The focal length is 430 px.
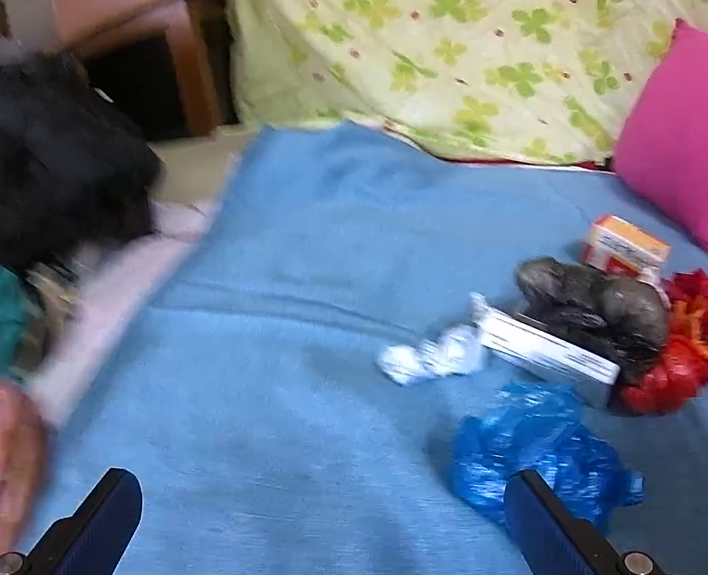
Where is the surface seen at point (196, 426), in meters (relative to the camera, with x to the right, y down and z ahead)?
(-0.115, 0.100, 0.285)

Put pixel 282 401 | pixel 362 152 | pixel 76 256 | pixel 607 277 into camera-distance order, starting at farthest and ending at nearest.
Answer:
pixel 362 152 → pixel 76 256 → pixel 282 401 → pixel 607 277

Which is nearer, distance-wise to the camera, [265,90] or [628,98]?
[628,98]

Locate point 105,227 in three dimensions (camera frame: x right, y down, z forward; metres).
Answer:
(-0.359, -0.099, 0.548)

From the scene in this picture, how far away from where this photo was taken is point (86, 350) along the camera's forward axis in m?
0.38

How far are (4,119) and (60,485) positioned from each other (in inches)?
17.97

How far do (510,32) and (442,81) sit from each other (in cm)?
23.2

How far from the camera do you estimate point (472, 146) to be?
80.3cm

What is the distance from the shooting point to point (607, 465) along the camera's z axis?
172 mm

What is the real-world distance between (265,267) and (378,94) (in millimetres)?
550

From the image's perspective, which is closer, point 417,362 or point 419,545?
point 419,545

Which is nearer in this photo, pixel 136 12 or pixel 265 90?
pixel 136 12

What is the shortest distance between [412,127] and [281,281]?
1.781ft

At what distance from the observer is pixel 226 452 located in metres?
0.26

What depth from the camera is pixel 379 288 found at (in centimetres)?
41.5

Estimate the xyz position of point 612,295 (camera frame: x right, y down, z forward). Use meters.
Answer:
(0.172, -0.001, 0.248)

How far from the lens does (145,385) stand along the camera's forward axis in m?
0.33

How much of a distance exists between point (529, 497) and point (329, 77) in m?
0.99

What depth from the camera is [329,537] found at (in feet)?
0.69

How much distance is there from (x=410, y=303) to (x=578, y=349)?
16.8cm

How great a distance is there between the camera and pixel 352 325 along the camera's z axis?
36.8 cm

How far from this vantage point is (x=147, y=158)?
2.071 ft

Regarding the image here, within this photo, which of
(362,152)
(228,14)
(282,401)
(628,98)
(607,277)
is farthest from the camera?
(228,14)
